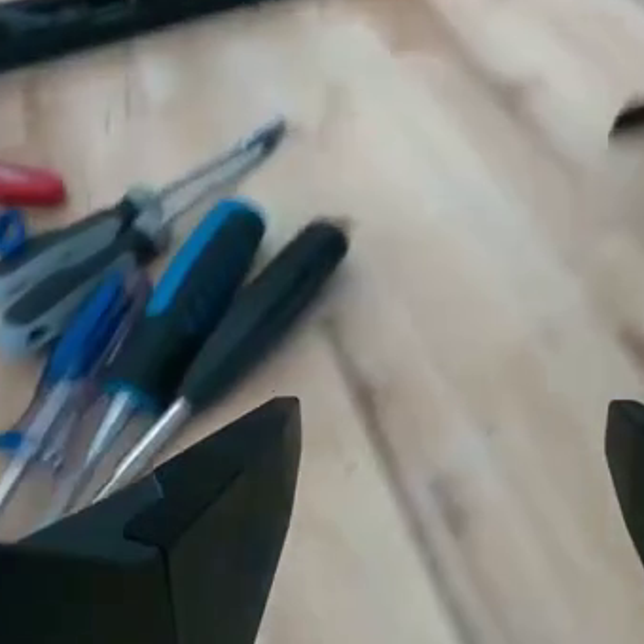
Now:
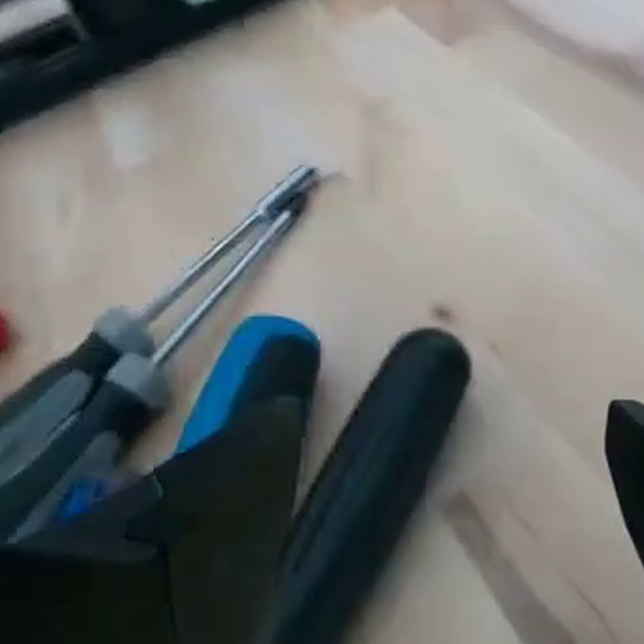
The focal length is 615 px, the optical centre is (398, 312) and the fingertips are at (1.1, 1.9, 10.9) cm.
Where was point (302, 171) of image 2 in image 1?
[276, 120]
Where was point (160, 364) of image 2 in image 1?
[165, 224]
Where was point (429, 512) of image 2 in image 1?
[306, 322]
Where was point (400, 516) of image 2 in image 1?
[288, 319]
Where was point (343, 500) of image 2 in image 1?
[261, 302]
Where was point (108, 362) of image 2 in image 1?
[134, 215]
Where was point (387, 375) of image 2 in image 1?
[297, 244]
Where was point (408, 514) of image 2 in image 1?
[292, 320]
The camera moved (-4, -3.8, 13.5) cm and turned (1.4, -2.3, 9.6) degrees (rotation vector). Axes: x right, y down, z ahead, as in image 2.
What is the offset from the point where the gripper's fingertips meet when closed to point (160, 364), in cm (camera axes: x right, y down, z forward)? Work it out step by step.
Match in image 1: (165, 224)
Lens distortion: small
Corrected for the turn = (165, 224) rotated by (-1.4, 2.3, -9.6) degrees = (183, 278)
Shift in y = 278 - 364 = -86 px
Pixels from centre = 278 - 312 = -34 px
Depth = (focal length × move down - pixels from centre × move ahead) / shift = (615 × (-3.8) - (-34) × 13.5) / (-86) = (-2337 - (-459)) / (-86) = -1878 / (-86) = 21.8 cm
Right of the camera = (x - centre x) × depth / focal length = (160 - 398) × 21.8 / 615 = -8.4 cm
Down from the camera = (y - centre y) × depth / focal length = (364 - 312) × 21.8 / 615 = 1.8 cm
Offset = (right, down, depth) - fingertips = (-8.4, 1.8, 21.8) - (1.1, 1.9, 10.9) = (-9.5, -0.1, 10.9) cm
Between the fingers? no
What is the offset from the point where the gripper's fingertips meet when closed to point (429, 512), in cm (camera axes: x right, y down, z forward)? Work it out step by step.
Match in image 1: (306, 322)
Lens distortion: small
Corrected for the turn = (306, 322) rotated by (-1.4, 2.3, -9.6) degrees = (335, 350)
Shift in y = 350 - 512 = -162 px
Pixels from centre = 350 - 312 = 38 px
Depth = (focal length × move down - pixels from centre × move ahead) / shift = (615 × (-3.8) - 38 × 13.5) / (-162) = (-2337 - 513) / (-162) = -2850 / (-162) = 17.6 cm
Right of the camera = (x - centre x) × depth / focal length = (429 - 398) × 17.6 / 615 = 0.9 cm
Down from the camera = (y - centre y) × depth / focal length = (512 - 312) × 17.6 / 615 = 5.7 cm
Offset = (right, down, depth) - fingertips = (0.9, 5.7, 17.6) - (1.1, 1.9, 10.9) = (-0.2, 3.8, 6.7) cm
Between the fingers? no
